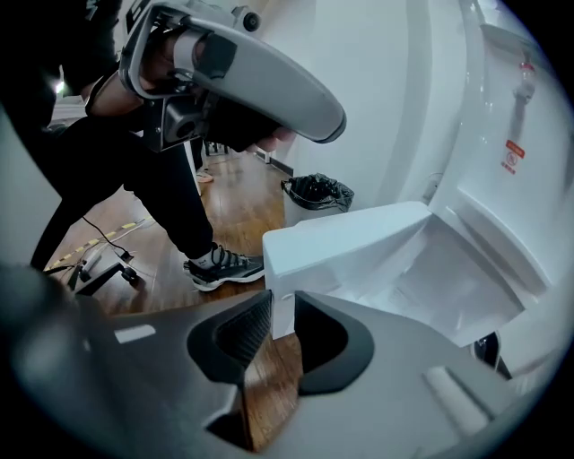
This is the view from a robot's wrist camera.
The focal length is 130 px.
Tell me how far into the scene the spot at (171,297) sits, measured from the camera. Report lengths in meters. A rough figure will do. 0.37
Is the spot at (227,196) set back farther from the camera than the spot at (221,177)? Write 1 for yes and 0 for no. 0
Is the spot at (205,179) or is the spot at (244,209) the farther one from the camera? spot at (205,179)
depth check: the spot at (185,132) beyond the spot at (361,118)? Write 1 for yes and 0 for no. 0
